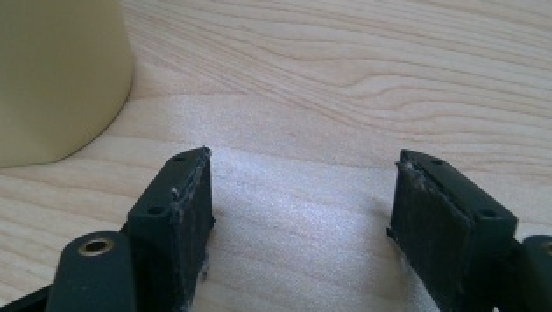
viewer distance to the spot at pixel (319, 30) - 14.8 cm.
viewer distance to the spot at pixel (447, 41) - 14.7 cm.
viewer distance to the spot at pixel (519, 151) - 12.2 cm.
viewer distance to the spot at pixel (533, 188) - 11.5 cm.
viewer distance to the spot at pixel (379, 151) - 12.1 cm.
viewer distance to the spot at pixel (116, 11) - 11.5 cm.
